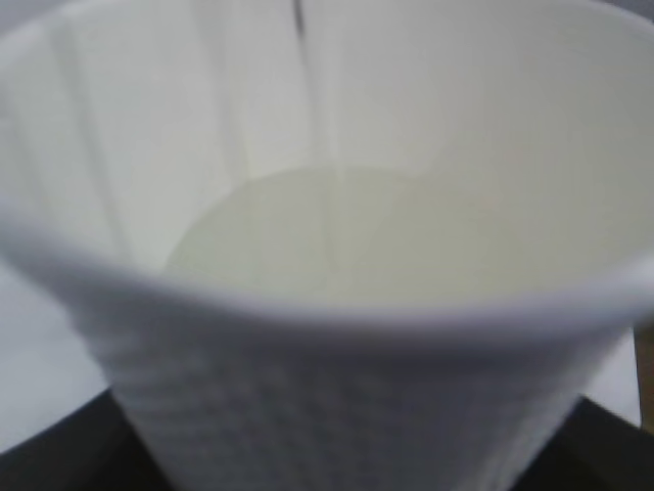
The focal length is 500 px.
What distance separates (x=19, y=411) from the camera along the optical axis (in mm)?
279

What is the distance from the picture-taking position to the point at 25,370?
11.85 inches

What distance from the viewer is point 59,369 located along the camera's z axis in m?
0.30

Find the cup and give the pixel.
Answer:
(337, 409)

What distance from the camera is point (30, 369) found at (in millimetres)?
302

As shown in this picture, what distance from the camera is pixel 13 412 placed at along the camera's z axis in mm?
278
